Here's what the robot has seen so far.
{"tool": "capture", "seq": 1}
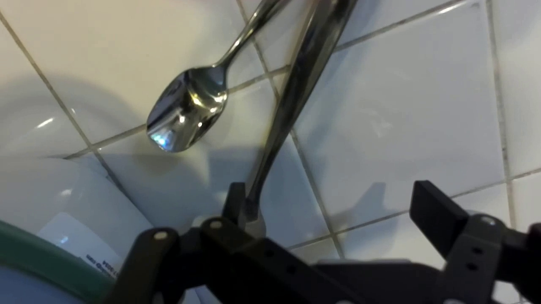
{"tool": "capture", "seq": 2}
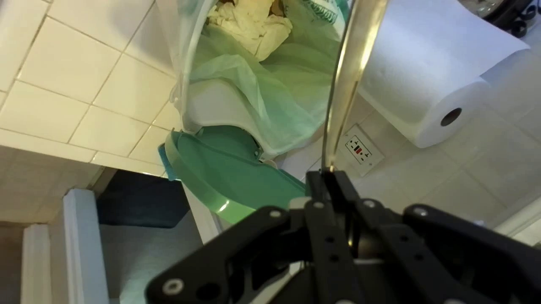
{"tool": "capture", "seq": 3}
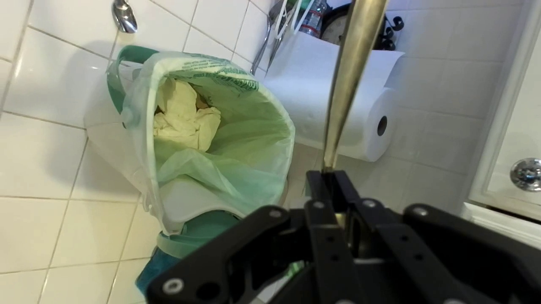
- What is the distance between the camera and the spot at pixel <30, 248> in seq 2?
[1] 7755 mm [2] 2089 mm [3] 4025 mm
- 2
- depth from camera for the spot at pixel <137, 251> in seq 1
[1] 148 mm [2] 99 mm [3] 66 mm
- 2
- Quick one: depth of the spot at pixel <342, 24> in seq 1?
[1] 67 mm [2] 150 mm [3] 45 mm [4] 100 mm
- 2
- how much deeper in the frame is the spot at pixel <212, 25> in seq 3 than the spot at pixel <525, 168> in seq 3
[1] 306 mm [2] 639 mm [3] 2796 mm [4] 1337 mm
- 1
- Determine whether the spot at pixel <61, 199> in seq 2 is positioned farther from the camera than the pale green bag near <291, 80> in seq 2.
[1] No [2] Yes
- 2
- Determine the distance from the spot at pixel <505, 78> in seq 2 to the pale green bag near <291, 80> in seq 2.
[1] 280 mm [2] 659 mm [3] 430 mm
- 3
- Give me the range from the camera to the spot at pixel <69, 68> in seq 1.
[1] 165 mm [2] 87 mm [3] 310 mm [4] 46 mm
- 1
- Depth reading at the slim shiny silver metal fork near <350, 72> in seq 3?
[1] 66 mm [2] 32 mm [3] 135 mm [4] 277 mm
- 3
